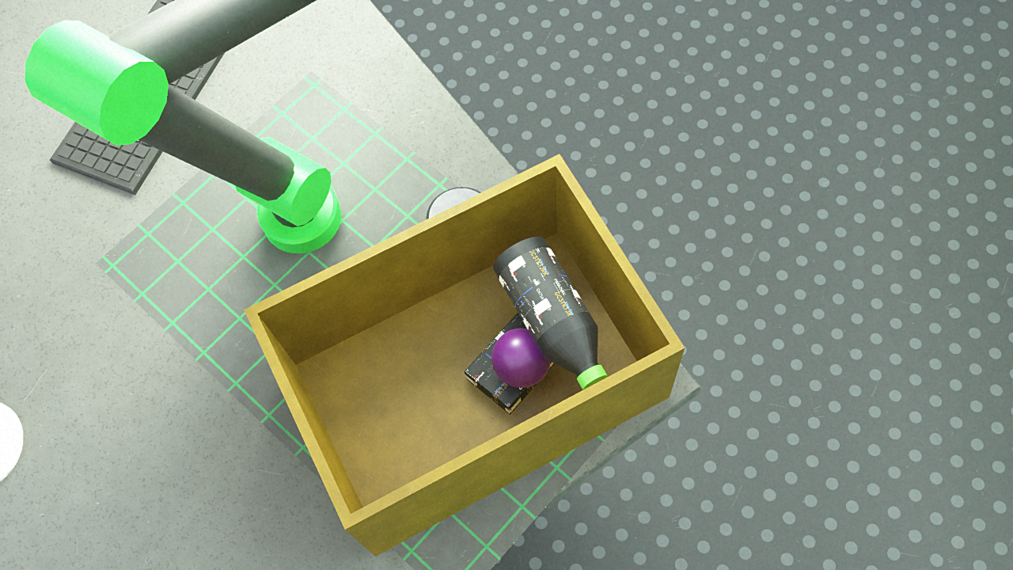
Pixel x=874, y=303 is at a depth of 208 cm.
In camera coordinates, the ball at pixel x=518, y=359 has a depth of 112 cm.
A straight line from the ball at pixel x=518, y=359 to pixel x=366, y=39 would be 56 cm long.
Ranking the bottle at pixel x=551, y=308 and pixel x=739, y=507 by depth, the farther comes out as pixel x=739, y=507.
